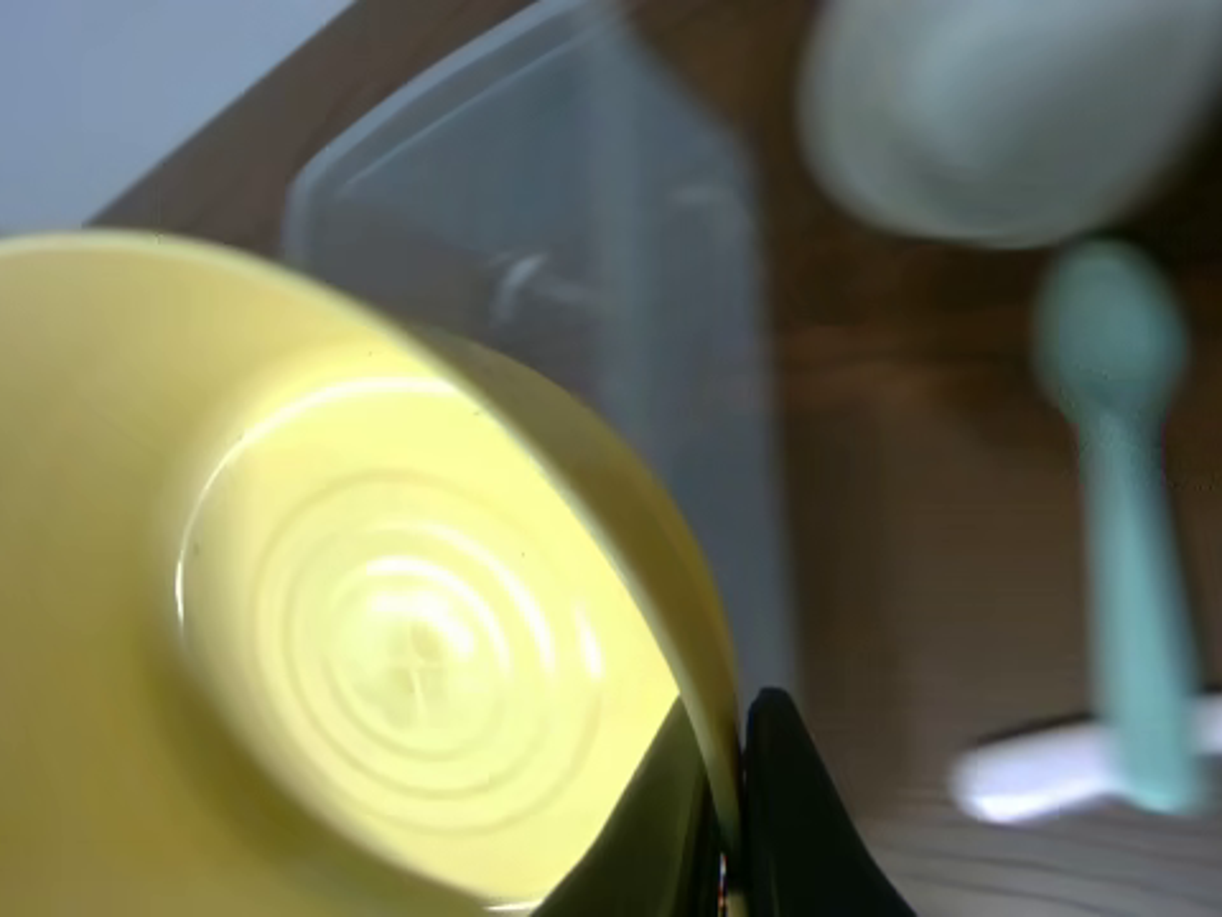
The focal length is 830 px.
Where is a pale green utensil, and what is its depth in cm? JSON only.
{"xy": [1108, 332], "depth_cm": 24.1}
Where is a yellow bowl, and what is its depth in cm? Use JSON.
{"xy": [278, 500], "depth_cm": 12.9}
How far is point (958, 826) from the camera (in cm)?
25.4
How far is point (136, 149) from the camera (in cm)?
68.2
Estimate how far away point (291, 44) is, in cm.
56.7
